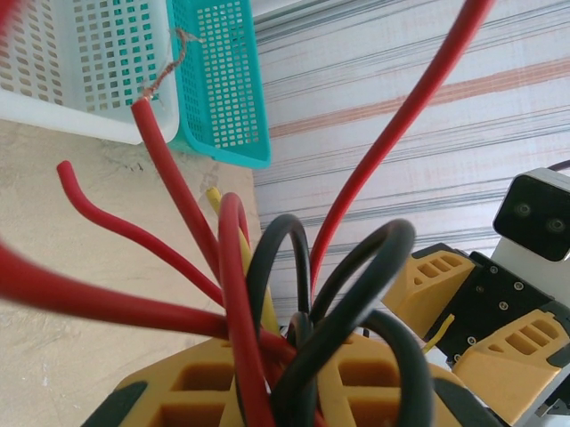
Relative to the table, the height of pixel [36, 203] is 0.0 in.
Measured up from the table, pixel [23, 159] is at 0.0 in.
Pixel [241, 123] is 2.6 in above the table.
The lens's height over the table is 12.1 in.
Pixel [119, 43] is 2.3 in above the table.
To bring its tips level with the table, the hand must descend 10.7 in.
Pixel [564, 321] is 14.9 in above the table.
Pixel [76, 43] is 0.7 in above the table.
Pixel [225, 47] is 2.2 in above the table.
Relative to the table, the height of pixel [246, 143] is 2.7 in.
